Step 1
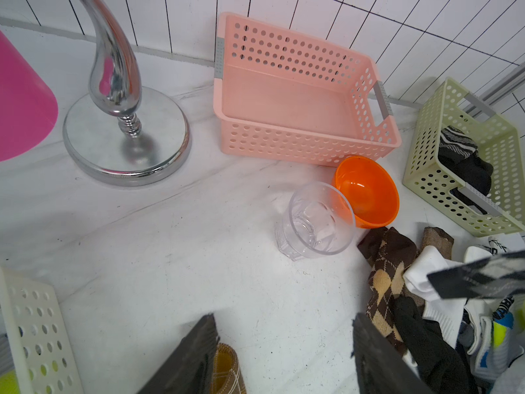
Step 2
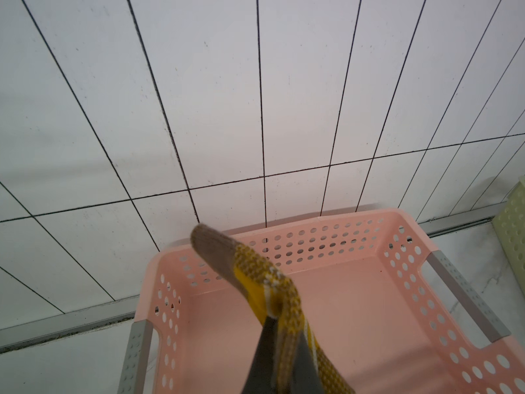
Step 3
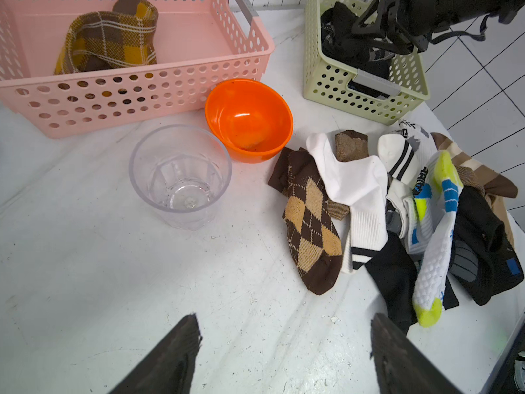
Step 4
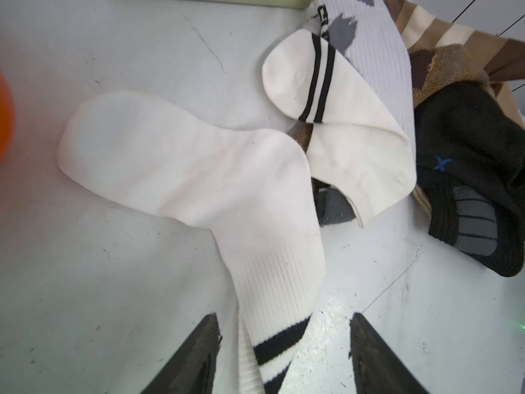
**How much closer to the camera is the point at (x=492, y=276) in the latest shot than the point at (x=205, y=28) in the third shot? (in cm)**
18 cm

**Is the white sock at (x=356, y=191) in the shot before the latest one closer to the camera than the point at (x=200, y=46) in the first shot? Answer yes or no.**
Yes

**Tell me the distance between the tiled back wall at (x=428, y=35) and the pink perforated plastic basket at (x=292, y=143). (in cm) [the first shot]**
39 cm

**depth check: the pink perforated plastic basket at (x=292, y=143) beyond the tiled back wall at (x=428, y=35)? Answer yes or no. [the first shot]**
No

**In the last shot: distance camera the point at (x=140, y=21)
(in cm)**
18 cm

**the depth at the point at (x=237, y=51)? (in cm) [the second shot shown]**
16 cm

